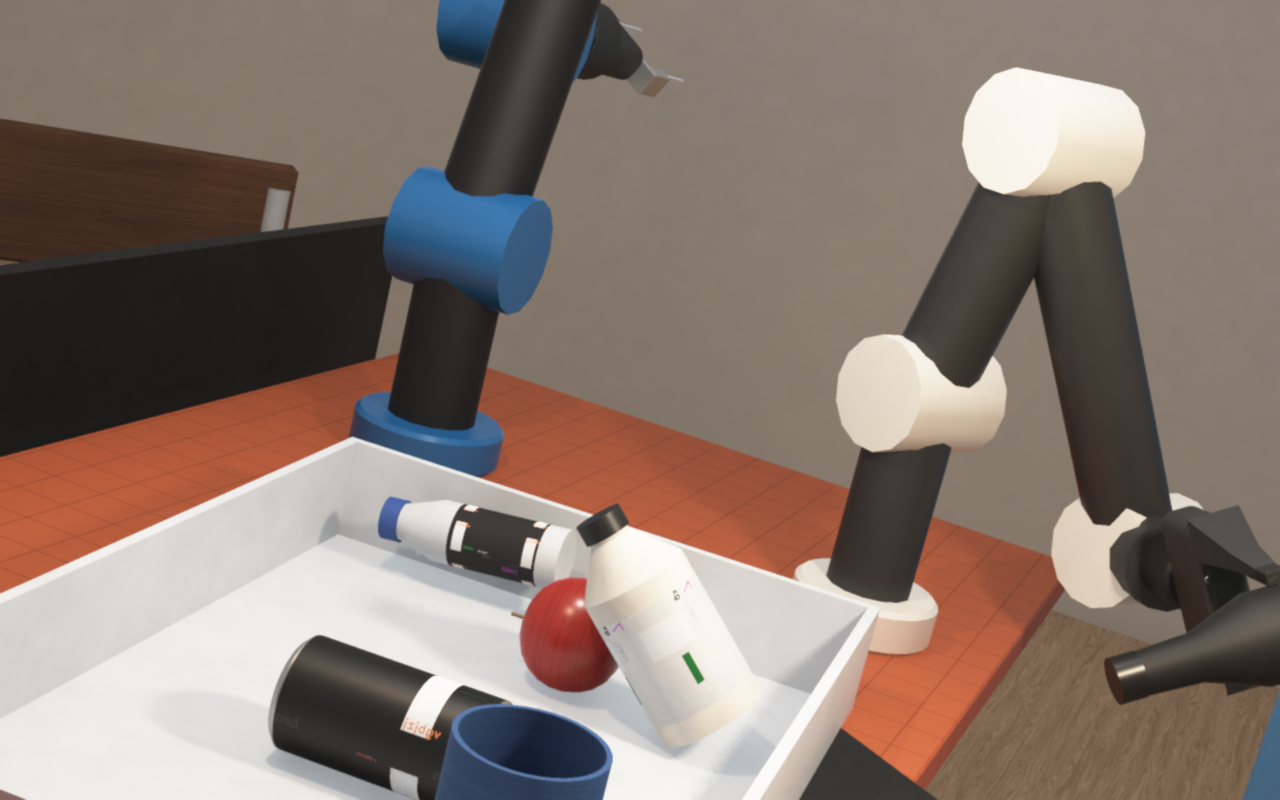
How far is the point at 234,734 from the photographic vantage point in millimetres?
1085

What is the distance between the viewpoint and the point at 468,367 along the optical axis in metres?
1.626

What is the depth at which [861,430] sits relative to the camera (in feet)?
4.739

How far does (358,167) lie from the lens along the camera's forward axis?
4.734 metres

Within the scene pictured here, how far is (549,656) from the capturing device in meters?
1.215

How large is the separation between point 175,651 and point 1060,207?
0.663m

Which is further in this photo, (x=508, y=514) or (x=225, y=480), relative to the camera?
(x=225, y=480)

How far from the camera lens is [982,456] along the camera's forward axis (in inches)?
169.11

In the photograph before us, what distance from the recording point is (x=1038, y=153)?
52.05 inches

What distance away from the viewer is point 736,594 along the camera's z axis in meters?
1.348

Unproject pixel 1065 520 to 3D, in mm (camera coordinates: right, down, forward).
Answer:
(323, 91, 1486)

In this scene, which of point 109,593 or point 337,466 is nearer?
point 109,593

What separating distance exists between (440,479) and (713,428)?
3.128 meters

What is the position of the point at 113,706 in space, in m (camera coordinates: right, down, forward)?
(-0.291, 0.170, 1.084)

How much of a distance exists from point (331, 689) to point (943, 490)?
3400 millimetres

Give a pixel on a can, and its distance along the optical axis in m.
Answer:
[368,715], 1.036 m

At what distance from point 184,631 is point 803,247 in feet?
10.719

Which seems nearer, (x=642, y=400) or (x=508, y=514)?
(x=508, y=514)
